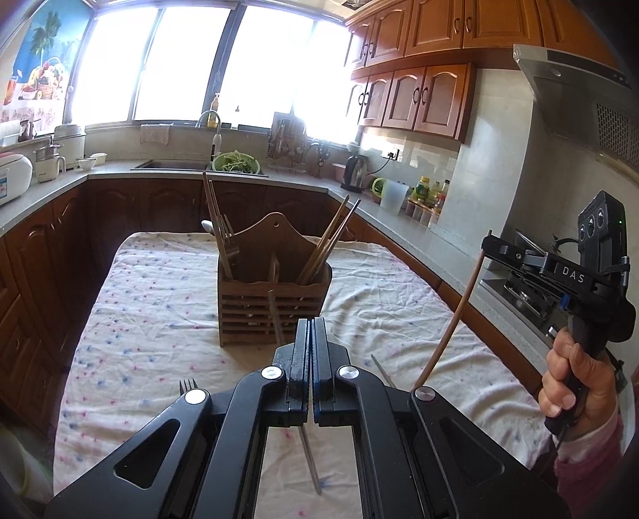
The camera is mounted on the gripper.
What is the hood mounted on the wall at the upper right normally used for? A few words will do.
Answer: Extracting cooking smoke and fumes
How far from the camera would you say the cloth-covered table at column 160, row 303 is?
Answer: 14.5 in.
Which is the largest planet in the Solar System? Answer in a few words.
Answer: Jupiter is the largest
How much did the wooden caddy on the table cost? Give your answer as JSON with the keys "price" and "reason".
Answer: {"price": null, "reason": "I can't tell what it cost from a photo."}
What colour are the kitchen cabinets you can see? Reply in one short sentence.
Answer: The kitchen cabinets are reddish brown.
